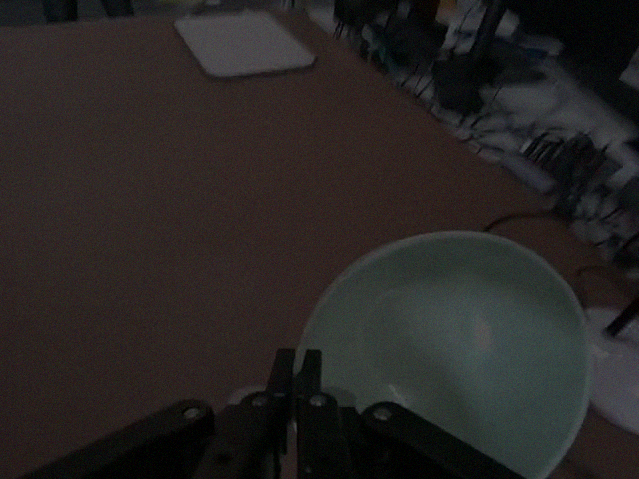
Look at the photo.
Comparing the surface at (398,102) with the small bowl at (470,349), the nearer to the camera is the small bowl at (470,349).
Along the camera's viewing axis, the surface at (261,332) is forty centimetres out.
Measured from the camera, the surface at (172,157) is fifty-seven centimetres away.
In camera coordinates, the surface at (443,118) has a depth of seventy-three centimetres.
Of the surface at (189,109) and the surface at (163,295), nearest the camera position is the surface at (163,295).
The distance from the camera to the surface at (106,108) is sixty-five centimetres.
